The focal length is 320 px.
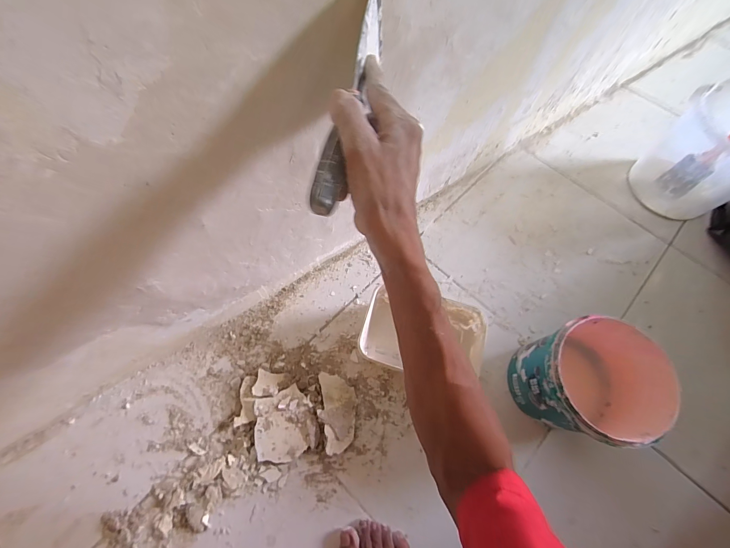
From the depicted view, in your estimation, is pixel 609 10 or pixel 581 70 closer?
pixel 609 10

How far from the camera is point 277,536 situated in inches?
18.83

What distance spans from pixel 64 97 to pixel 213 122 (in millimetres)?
96

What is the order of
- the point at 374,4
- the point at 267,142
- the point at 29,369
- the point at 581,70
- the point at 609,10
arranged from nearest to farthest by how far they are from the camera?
the point at 374,4 < the point at 267,142 < the point at 29,369 < the point at 609,10 < the point at 581,70

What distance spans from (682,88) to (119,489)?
1.600 metres

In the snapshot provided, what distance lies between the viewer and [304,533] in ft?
1.576

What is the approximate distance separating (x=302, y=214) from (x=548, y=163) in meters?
0.651

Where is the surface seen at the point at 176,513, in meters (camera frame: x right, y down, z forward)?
(-0.283, 0.360, 0.482)

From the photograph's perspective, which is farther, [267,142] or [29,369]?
[29,369]

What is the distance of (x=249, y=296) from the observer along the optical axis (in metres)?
0.568

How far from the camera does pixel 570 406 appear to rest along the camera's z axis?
0.408 m

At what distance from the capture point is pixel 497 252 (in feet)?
2.197

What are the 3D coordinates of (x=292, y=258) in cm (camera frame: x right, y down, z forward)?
(-12.6, -2.7, 55.6)

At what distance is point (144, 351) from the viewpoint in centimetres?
51.1

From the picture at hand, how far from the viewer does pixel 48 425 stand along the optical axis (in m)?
0.519

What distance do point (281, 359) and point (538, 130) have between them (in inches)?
31.63

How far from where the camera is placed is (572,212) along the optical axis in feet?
2.351

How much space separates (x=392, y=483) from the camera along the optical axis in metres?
0.502

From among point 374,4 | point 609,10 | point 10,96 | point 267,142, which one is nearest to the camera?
point 10,96

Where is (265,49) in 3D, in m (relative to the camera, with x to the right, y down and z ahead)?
(-0.080, -0.180, 0.257)

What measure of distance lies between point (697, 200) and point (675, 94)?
442 millimetres

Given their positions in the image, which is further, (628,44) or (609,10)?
(628,44)

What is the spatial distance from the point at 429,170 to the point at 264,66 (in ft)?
1.324
